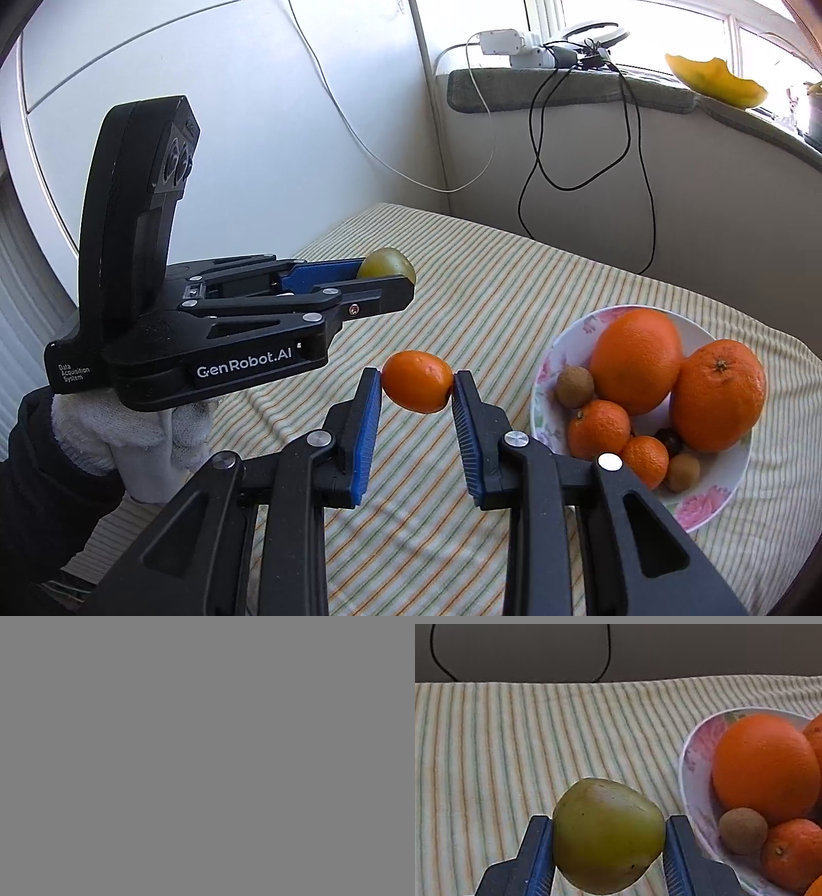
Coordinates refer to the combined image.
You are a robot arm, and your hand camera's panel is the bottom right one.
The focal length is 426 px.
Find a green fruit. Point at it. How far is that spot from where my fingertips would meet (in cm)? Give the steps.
Where the fingertips would meet: at (609, 828), depth ~ 13.1 cm
Green fruit: at (609, 837), depth ~ 10.4 cm
Ahead = object depth - fingertip depth = 10.4 - 13.1 = -2.7 cm
Right of the fingertips ~ 0.0 cm
Down from the fingertips ~ -0.5 cm
Distance = sqrt(ahead**2 + right**2 + down**2) = sqrt((-2.7)**2 + 0.0**2 + (-0.5)**2) = 2.7 cm
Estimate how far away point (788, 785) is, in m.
0.220
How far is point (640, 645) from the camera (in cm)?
58.1
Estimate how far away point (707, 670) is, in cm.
63.7
